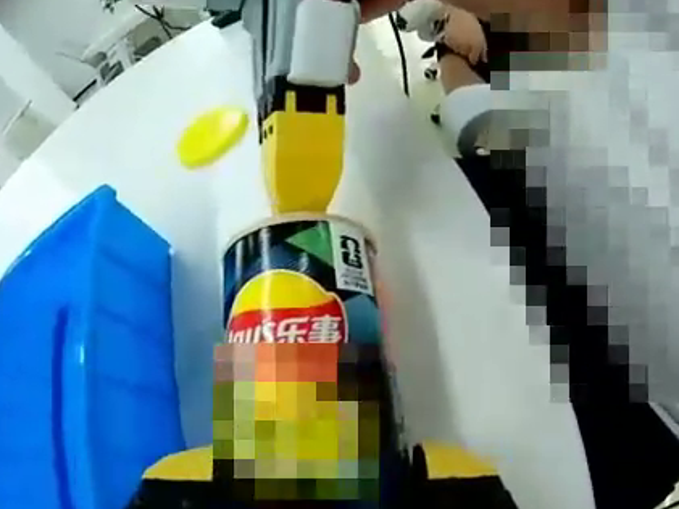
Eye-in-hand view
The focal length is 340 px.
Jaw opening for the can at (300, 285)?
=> 2.1 inches
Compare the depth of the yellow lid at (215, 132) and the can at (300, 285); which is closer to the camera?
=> the can
